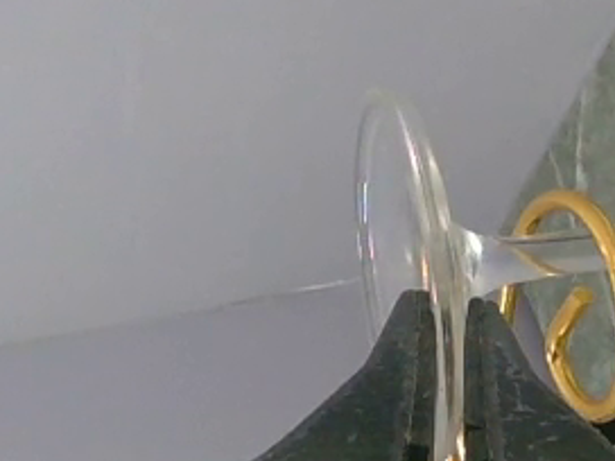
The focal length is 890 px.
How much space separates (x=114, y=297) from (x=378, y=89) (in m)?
0.25

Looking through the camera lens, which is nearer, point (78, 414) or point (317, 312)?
point (78, 414)

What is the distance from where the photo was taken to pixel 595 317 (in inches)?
24.38

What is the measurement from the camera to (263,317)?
0.72m

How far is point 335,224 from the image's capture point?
2.203ft

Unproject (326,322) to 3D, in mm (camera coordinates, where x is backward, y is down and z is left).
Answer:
(-721, 73, -17)

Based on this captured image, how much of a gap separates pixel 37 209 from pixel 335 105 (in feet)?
0.63

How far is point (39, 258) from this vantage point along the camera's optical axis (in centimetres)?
61.0

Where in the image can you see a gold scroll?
(577, 303)

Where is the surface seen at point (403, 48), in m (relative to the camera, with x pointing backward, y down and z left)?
(-0.532, -0.110, -0.058)

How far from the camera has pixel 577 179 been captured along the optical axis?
0.62 meters

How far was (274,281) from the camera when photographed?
2.337 feet

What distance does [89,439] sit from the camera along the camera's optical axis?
2.117 feet

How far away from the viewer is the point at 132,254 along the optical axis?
633 mm

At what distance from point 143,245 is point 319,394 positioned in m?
0.17

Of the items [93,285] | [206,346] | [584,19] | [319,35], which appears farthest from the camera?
[206,346]

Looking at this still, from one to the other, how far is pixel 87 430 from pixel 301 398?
0.15m

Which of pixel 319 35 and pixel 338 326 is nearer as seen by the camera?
pixel 319 35
